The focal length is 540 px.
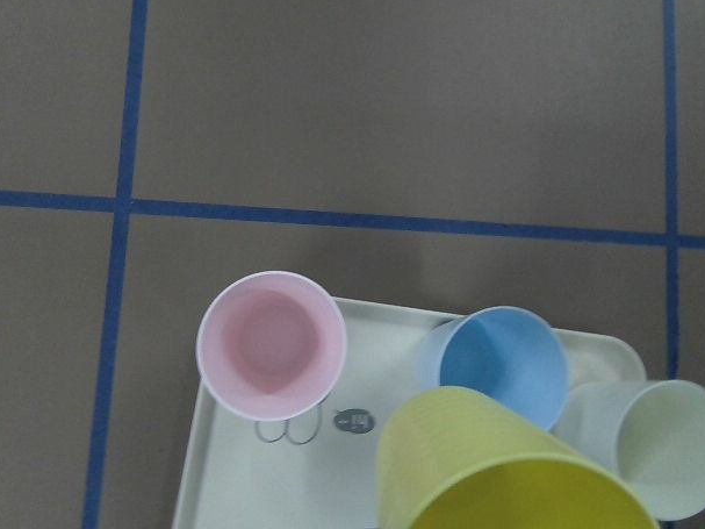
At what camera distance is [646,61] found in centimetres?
42.5

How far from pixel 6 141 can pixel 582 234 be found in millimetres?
403

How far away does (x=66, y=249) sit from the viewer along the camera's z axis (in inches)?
13.66

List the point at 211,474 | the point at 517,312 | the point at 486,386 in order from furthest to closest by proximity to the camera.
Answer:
the point at 486,386 → the point at 211,474 → the point at 517,312

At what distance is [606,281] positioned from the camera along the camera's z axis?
402mm

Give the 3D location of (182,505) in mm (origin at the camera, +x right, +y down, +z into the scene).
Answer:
(-106, 151, 336)

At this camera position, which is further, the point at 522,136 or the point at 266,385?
the point at 522,136

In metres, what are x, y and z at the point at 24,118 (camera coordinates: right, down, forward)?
(-0.215, -0.096, 0.352)

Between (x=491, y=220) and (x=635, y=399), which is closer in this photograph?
(x=635, y=399)

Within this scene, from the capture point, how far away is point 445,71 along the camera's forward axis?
0.399 m

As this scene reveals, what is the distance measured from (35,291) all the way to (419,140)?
0.277m

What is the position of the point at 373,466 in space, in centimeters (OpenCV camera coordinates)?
(1.4, 13.5, 35.9)

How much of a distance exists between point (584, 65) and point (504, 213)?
0.442ft

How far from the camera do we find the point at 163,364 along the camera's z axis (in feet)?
1.142

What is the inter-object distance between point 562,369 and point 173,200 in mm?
264

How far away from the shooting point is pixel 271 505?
34.7cm

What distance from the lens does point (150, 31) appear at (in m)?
0.370

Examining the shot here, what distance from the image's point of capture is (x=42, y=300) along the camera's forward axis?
0.341 metres

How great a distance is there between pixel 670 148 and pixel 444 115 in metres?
0.182

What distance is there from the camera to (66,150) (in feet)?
1.160

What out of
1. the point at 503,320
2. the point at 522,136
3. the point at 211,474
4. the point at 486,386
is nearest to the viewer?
the point at 503,320

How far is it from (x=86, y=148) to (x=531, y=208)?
0.312 metres

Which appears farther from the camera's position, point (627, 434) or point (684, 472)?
point (627, 434)
